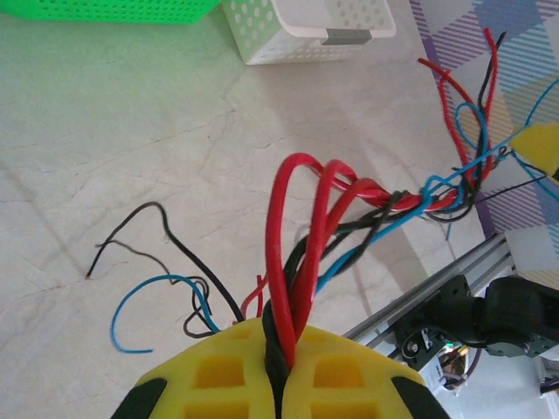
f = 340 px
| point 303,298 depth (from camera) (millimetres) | 69 |
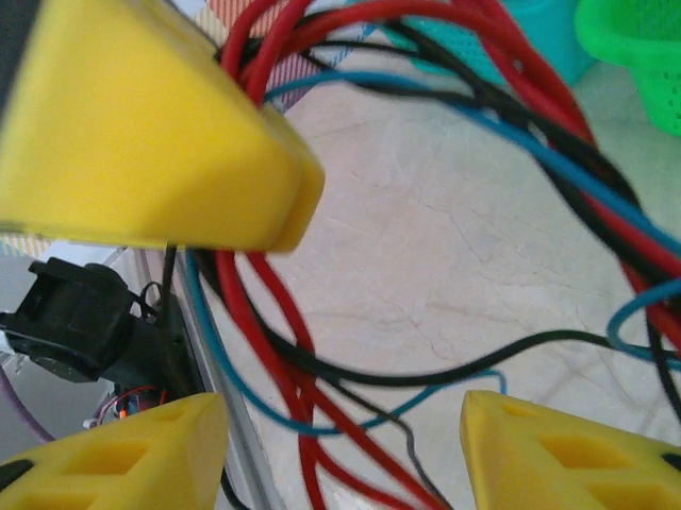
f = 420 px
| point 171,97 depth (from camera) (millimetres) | 52 |
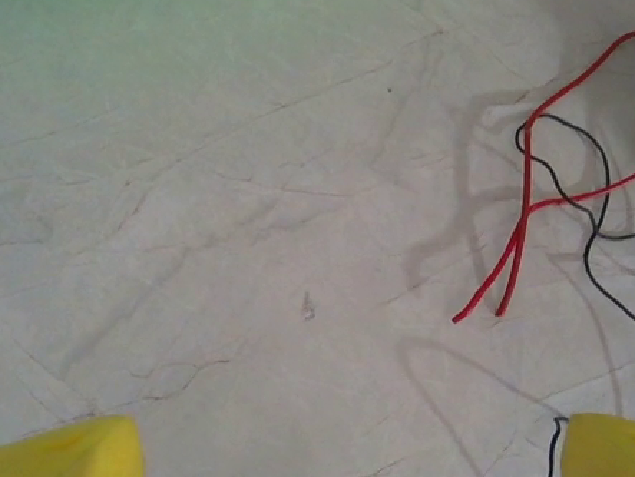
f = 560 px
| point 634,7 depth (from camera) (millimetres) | 322 |
